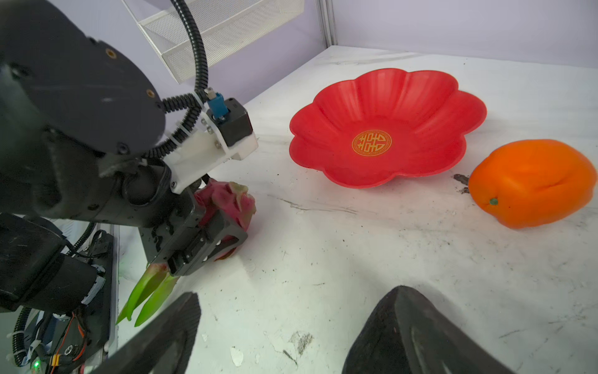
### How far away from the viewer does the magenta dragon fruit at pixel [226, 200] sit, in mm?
approx. 230 millimeters

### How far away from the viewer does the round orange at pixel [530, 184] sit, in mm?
approx. 170 millimeters

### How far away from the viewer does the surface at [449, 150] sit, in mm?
approx. 241 millimeters

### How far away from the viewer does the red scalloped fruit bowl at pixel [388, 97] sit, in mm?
approx. 369 millimeters

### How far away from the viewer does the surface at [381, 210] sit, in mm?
approx. 262 millimeters

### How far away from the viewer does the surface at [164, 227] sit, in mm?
approx. 189 millimeters

